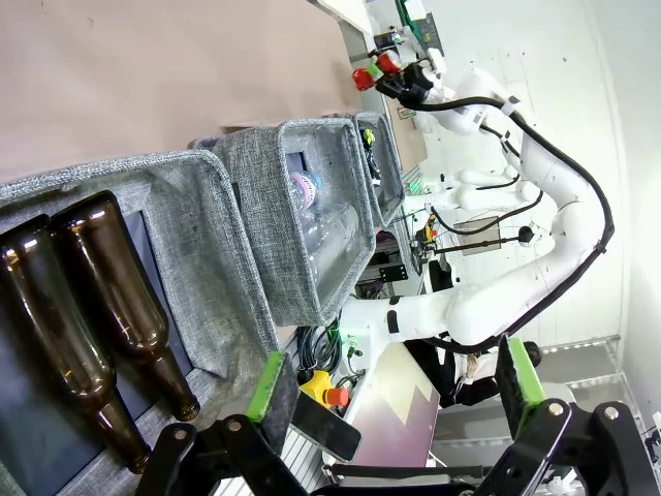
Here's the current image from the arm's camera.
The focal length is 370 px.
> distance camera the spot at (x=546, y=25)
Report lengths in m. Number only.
2.58
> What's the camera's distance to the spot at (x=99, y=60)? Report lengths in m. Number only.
0.26
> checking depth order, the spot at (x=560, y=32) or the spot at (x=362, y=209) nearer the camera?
spot at (x=362, y=209)
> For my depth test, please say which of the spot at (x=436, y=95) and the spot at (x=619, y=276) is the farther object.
spot at (x=619, y=276)
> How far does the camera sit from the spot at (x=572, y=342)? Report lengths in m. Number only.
3.46
